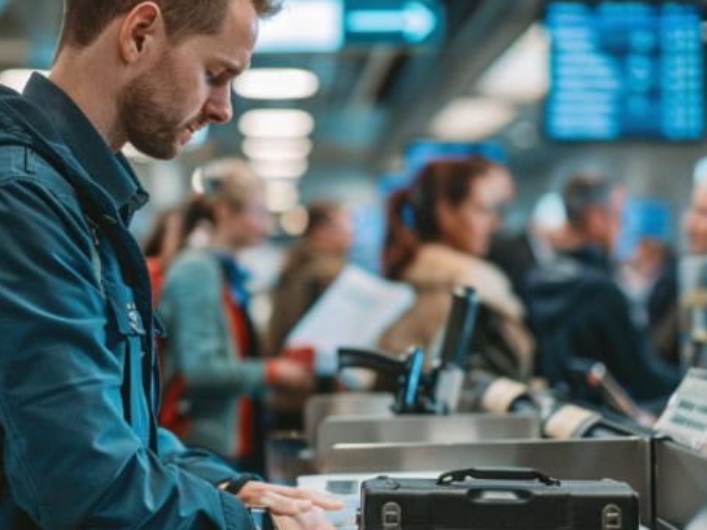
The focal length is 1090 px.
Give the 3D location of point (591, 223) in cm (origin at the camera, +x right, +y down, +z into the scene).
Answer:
(114, -20, 518)

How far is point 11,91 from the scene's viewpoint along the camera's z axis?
57.3 inches

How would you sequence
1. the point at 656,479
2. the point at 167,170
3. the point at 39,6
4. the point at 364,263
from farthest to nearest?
the point at 167,170 > the point at 364,263 > the point at 39,6 > the point at 656,479

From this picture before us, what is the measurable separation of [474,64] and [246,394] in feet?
22.1

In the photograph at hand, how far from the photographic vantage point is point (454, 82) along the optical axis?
1119cm

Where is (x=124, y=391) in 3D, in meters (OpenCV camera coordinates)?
(-0.31, 0.17, 1.46)

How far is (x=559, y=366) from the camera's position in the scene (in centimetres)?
464

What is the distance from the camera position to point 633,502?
57.4 inches

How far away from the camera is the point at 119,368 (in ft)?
4.44

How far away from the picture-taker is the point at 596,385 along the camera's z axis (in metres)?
3.47

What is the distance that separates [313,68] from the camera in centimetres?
1559

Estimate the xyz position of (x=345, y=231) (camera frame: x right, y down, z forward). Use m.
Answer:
(-0.05, -0.20, 6.51)

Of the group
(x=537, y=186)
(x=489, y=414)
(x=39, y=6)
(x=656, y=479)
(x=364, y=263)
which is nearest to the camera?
(x=656, y=479)

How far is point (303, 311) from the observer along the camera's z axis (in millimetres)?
5067

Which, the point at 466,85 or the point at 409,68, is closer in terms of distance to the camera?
the point at 466,85

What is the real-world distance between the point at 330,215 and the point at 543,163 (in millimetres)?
14243

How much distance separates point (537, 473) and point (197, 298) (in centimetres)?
223

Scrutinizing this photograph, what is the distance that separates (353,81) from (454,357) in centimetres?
1439

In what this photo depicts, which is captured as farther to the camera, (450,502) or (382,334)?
(382,334)

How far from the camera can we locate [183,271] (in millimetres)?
3662

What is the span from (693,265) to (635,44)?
110 inches

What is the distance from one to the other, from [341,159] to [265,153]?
3370mm
